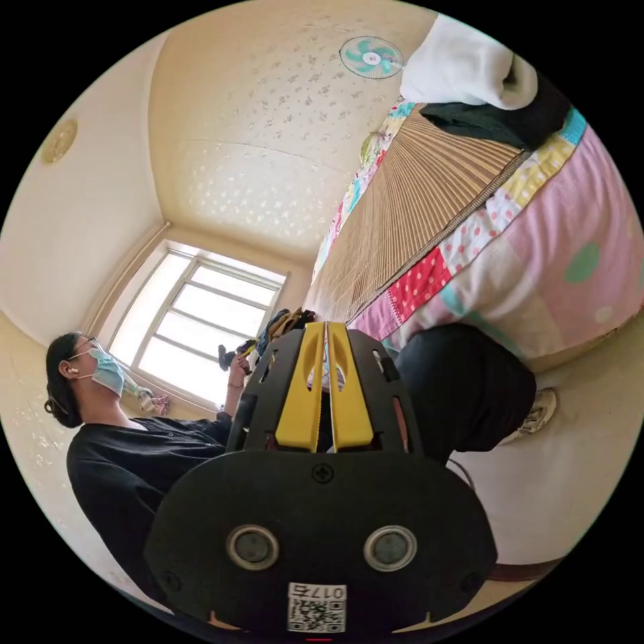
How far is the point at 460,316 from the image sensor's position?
188mm

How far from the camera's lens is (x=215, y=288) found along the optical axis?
210.1cm

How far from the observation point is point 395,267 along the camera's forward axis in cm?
27.9

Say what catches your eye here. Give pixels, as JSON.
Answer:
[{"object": "bed", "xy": [537, 268]}]

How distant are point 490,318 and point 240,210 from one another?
236.2 centimetres

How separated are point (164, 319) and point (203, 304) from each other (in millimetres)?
536

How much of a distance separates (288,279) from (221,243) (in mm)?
1061

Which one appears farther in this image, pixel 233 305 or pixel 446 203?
pixel 233 305

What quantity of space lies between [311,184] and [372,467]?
1.935 meters

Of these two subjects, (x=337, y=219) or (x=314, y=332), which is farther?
(x=337, y=219)

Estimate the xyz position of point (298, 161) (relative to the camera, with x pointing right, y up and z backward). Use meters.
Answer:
(-0.215, 1.441, -1.233)

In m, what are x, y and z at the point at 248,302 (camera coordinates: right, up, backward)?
(-0.896, 0.315, -2.125)

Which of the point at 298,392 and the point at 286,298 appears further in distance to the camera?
the point at 286,298

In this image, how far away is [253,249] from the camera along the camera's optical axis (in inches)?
86.84

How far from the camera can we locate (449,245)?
6.92 inches

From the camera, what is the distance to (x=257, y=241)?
2128 millimetres

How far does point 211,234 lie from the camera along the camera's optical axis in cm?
209.5

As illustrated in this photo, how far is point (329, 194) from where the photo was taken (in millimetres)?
1473
